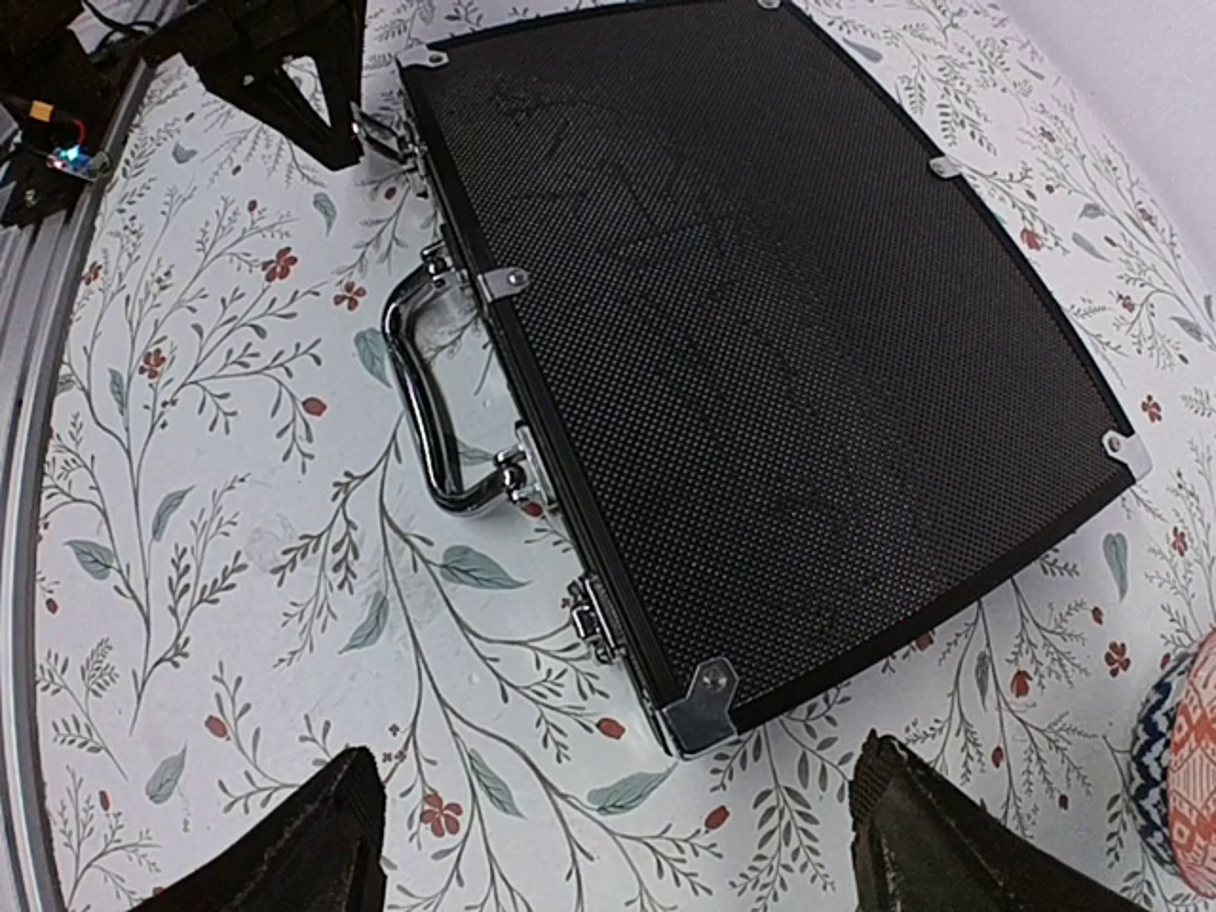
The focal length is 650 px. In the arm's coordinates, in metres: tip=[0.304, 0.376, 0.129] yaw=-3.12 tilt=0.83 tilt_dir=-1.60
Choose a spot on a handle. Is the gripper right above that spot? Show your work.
Handle: at (424, 285)
Going straight down, the gripper lands at: (600, 742)
Error right in the image ≈ -0.068 m
Error up in the image ≈ 0.170 m
Image right, in the arm's axes = (cos(yaw), sin(yaw)) = (cos(-3.12), sin(-3.12)) = (-1.000, -0.022)
Image up, in the arm's axes = (-sin(yaw), cos(yaw)) = (0.022, -1.000)
Move = error right × image right + error up × image up = -0.068 × (-1.000, -0.022) + 0.170 × (0.022, -1.000) = (0.072, -0.169) m
Target = tip + move = (0.304, 0.376) + (0.072, -0.169) = (0.376, 0.207) m
Distance to move = √(0.072² + (-0.169)²) = 0.184 m
Lined up (within 0.02 m)? 0.184 ≥ 0.02, so no
